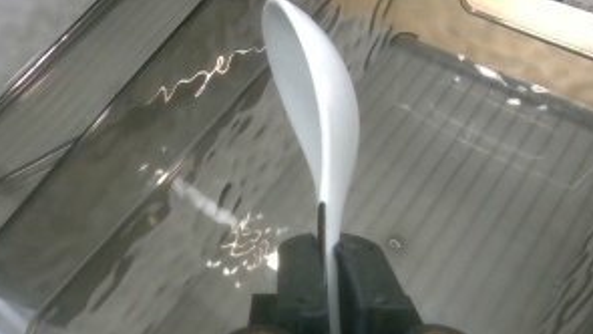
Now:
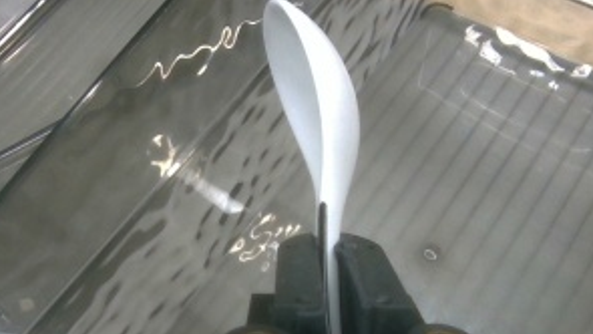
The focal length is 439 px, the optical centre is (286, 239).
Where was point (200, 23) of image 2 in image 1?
[198, 53]
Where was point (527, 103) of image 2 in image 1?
[481, 114]
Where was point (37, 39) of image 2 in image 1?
[60, 67]
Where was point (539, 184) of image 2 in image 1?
[490, 183]
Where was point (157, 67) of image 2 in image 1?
[162, 90]
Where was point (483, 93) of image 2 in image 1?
[444, 106]
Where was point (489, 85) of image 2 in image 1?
[449, 99]
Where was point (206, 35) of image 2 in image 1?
[203, 63]
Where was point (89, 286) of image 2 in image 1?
[106, 259]
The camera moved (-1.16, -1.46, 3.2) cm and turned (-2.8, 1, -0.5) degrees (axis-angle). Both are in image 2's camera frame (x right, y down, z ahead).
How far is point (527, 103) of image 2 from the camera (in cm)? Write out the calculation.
In image 1: (481, 114)
Lens distortion: small
Without the rotation = (481, 114) rotated by (2.8, -1, 0.5) degrees = (476, 93)
Shift in x = 476 - 527 = -51 px
Pixels from centre = 476 - 286 = 190 px
Depth = (focal length * move right - pixels from centre * move ahead) / shift = (439 * (-1.16) - 190 * 3.2) / (-51) = (-509.24 - 608) / (-51) = -1117.24 / (-51) = 21.9 cm
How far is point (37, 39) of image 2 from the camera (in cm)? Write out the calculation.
In image 1: (60, 67)
Lens distortion: small
Without the rotation = (60, 67) rotated by (2.8, -1, 0.5) degrees = (47, 38)
Shift in x = 47 - 37 = 10 px
Pixels from centre = 47 - 286 = -239 px
Depth = (focal length * move right - pixels from centre * move ahead) / shift = (439 * (-1.16) - (-239) * 3.2) / 10 = (-509.24 - (-764.8)) / 10 = 255.56 / 10 = 25.6 cm
